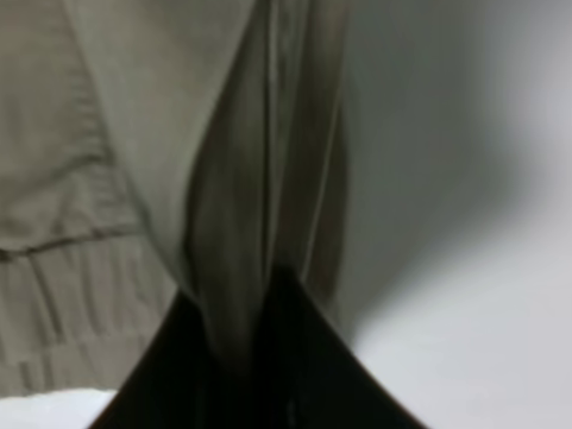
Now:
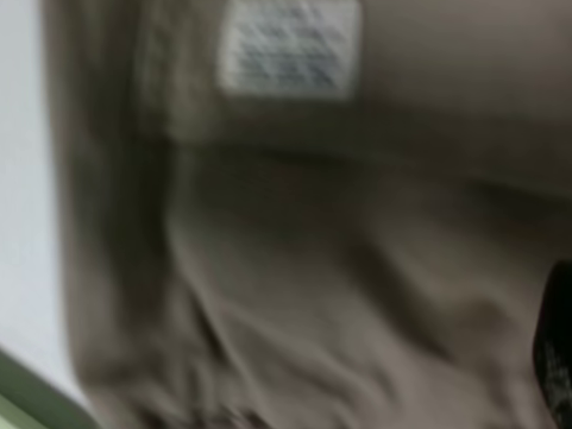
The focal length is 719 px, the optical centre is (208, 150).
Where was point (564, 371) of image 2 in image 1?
on the gripper
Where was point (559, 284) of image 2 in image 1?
on the gripper
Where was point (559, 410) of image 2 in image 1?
on the gripper
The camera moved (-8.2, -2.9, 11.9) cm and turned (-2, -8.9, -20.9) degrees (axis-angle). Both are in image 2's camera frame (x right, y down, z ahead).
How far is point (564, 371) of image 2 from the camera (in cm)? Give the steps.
Same point in image 1: it moves with the camera, so can't triangulate
Estimated depth ≈ 11.3 cm
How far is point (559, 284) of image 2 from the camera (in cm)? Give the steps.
Same point in image 1: it moves with the camera, so can't triangulate
Estimated depth ≈ 11.3 cm
